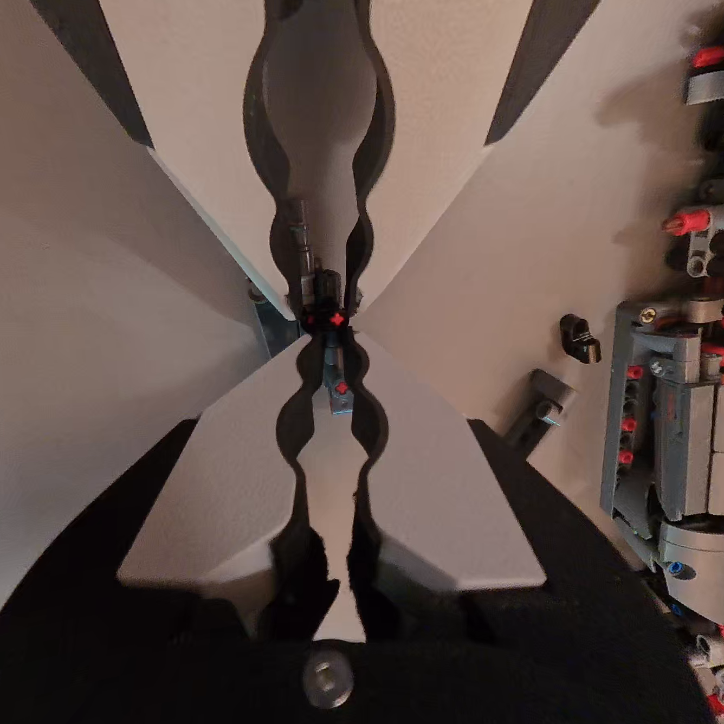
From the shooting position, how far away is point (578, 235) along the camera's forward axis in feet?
0.565

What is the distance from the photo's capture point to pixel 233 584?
0.062 m

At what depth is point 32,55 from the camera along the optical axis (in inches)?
5.04

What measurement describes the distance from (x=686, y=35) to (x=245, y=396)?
18.4cm

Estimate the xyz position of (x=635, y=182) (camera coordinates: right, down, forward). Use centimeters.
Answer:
(9.8, -6.4, 16.9)

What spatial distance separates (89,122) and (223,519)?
0.138 m

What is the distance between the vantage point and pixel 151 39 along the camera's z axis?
0.222 feet

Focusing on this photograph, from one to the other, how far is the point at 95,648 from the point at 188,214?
133 millimetres

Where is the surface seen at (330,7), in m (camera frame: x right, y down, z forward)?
(-0.011, -0.108, 0.137)

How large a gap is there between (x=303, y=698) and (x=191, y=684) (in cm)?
1.3

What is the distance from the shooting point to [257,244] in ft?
0.333

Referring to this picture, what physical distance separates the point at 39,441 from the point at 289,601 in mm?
126

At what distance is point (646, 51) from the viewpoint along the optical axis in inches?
6.09

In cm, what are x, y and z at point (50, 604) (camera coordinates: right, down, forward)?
(-4.3, 3.3, 5.6)

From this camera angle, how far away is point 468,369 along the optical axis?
0.603 ft

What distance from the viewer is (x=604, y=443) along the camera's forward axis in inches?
8.07

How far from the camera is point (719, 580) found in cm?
17.4
